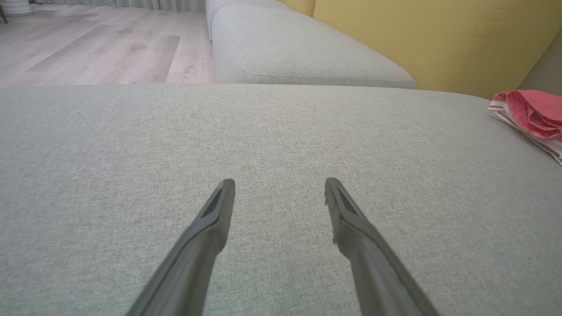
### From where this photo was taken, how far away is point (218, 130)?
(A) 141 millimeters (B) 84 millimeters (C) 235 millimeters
C

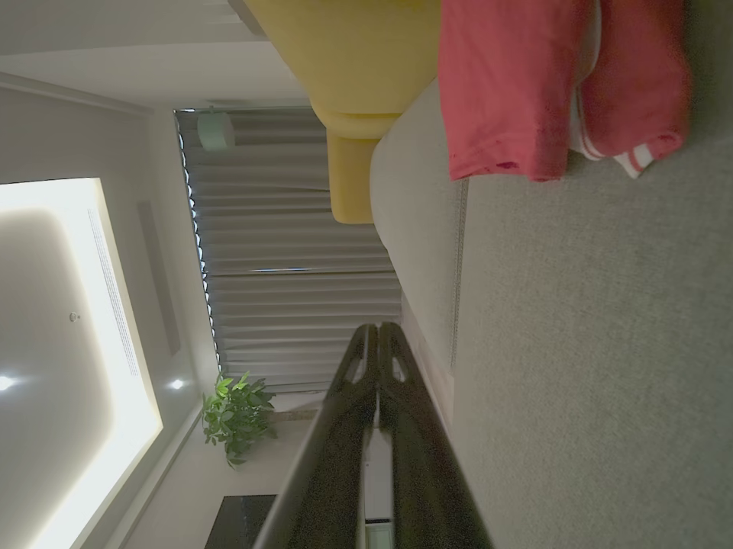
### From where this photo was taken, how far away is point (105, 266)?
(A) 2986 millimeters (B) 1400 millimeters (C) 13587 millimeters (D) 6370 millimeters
A

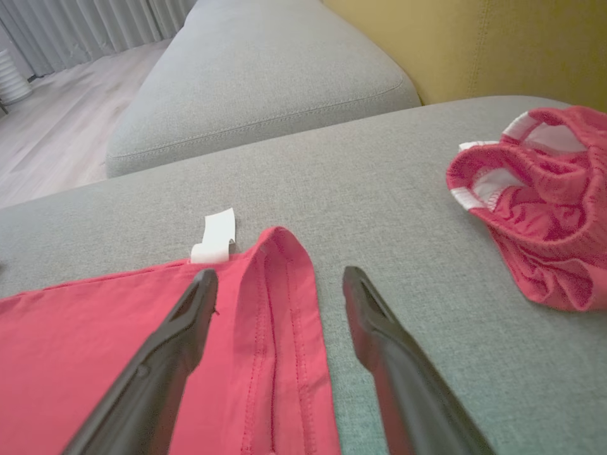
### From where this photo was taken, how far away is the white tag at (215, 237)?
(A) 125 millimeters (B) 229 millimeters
B

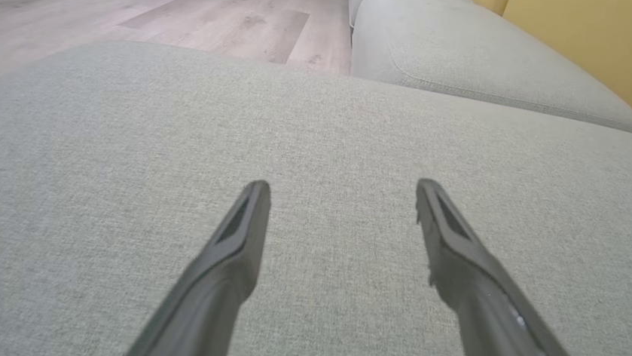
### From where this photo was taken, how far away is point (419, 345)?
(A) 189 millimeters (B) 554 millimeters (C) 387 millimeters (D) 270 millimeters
A

